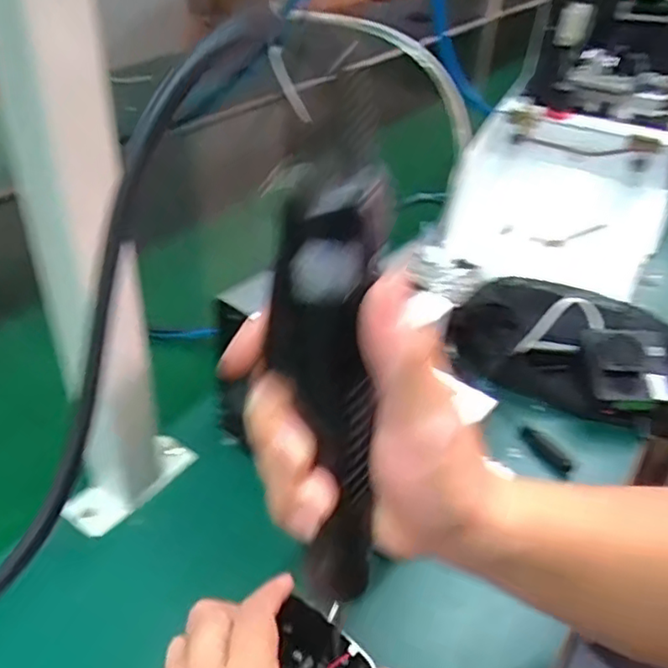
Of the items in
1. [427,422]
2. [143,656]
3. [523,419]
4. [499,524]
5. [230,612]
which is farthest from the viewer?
[523,419]

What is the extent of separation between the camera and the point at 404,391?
9.40 inches

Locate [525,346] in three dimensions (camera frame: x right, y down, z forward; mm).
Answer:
(186, 12, 616)

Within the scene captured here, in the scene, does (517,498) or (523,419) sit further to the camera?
(523,419)

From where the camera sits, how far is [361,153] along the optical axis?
0.717 feet

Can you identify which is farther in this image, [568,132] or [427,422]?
[568,132]

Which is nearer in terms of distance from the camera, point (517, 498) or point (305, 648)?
point (517, 498)

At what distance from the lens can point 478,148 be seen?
0.75m

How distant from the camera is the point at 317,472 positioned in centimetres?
25.9

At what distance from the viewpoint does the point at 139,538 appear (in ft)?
1.56

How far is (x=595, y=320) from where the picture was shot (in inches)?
23.55

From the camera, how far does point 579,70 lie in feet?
2.60

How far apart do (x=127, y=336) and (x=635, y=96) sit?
657 mm

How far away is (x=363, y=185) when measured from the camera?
0.22m

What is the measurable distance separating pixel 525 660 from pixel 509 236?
504 mm

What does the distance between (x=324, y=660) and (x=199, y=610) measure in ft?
0.27

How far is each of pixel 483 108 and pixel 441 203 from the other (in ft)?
0.39

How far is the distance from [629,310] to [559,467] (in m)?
0.21

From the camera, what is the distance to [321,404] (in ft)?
0.83

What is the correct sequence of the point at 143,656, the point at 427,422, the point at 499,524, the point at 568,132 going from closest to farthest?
the point at 427,422
the point at 499,524
the point at 143,656
the point at 568,132

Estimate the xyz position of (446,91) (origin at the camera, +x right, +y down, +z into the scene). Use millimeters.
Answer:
(104, -223, 586)

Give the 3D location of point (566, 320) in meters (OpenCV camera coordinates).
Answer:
(0.219, -0.012, 0.601)

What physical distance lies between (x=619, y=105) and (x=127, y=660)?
75.7 centimetres
